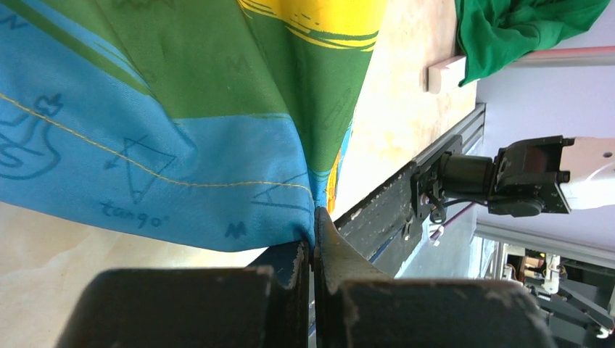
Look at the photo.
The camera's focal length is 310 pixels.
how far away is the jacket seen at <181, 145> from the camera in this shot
12.0 cm.
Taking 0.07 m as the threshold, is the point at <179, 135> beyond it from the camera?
Yes.
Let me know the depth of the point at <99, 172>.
11.0 cm.
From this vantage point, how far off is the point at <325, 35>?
10.7 cm.
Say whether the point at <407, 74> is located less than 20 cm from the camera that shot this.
No.
